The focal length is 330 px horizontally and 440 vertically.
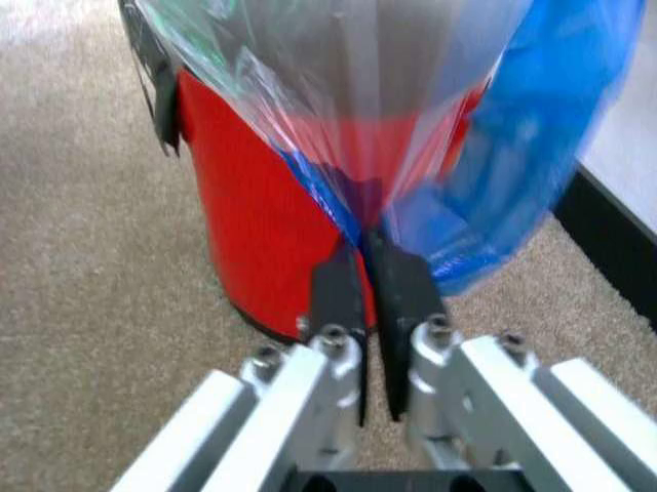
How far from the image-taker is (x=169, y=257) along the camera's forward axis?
293 millimetres

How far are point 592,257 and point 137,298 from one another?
43.8cm

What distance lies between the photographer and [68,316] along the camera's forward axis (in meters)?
0.250

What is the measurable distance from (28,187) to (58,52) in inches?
9.73

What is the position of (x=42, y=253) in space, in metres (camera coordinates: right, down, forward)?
(-0.237, 0.004, 0.279)

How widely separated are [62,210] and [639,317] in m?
0.541

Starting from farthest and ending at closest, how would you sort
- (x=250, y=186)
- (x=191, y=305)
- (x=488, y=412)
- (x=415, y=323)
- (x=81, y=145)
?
(x=81, y=145), (x=191, y=305), (x=250, y=186), (x=415, y=323), (x=488, y=412)

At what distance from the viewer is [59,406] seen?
8.47 inches

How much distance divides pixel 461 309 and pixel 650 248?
0.568 feet

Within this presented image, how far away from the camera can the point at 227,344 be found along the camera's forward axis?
0.253 metres

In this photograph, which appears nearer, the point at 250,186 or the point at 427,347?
the point at 427,347

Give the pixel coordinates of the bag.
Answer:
(512, 154)

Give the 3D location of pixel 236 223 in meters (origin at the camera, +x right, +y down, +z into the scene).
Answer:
(-0.053, -0.011, 0.202)

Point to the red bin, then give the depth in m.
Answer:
(246, 236), 0.204 m

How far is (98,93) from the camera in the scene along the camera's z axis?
427 millimetres

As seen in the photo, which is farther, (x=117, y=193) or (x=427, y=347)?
(x=117, y=193)

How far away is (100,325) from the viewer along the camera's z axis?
250mm

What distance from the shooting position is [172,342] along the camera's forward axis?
0.250 meters

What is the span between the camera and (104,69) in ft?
1.519
